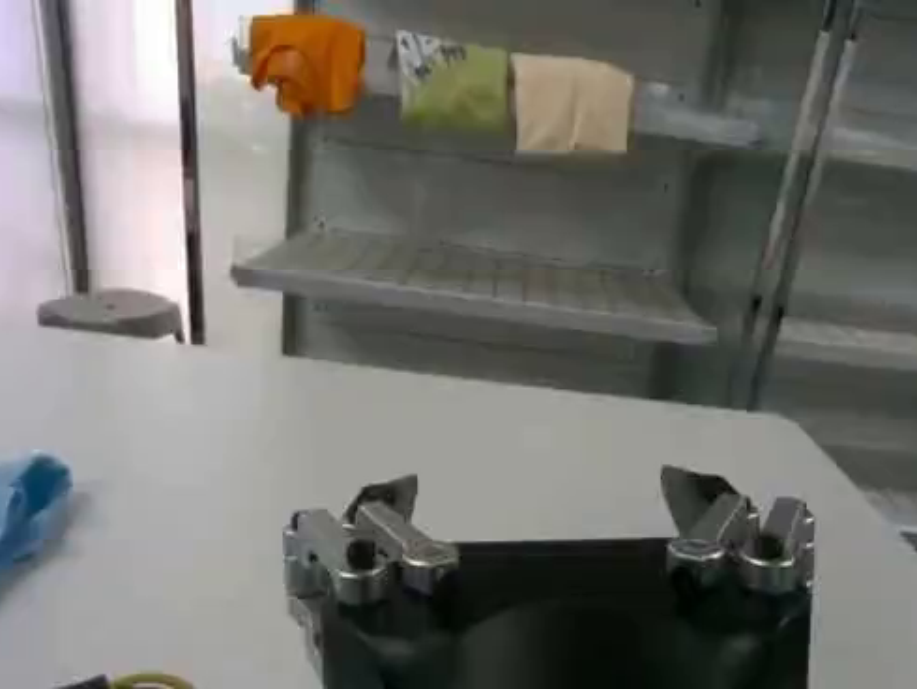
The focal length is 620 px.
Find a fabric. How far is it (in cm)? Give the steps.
Pixel: (573, 92)
Opposite edges: (515, 103), (629, 103)
Span in pixels = 629 - 515 = 114 px
Physical span ≈ 19.0 cm
Distance from the camera = focal length · physical span / span in pixels = 620 · 19.0 / 114 = 103.3 cm
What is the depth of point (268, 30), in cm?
99.3
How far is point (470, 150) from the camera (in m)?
1.40
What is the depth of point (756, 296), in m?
1.04
